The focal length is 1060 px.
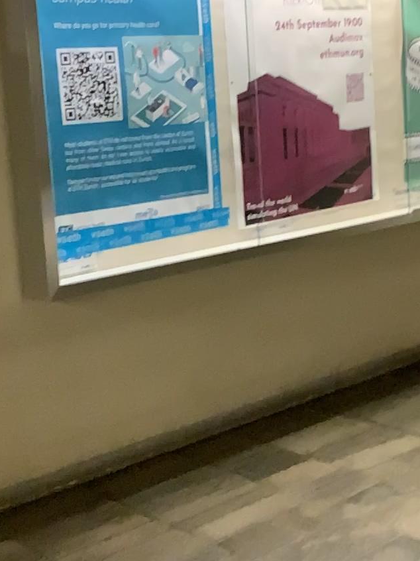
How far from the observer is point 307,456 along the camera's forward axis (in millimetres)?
4146

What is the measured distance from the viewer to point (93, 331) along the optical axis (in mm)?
4001

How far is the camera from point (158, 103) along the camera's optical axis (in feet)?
13.3

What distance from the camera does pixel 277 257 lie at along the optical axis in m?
4.61

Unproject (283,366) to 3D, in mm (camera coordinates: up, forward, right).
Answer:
(-379, 4703, 321)

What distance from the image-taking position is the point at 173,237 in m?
4.16

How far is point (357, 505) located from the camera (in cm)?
363

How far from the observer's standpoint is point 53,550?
340 cm

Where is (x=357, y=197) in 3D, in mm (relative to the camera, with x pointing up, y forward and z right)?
(383, 4882, 681)

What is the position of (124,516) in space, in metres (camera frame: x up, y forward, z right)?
(-0.80, 3.66, -0.29)

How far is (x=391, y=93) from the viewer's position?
4956mm

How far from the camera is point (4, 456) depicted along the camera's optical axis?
3784 mm
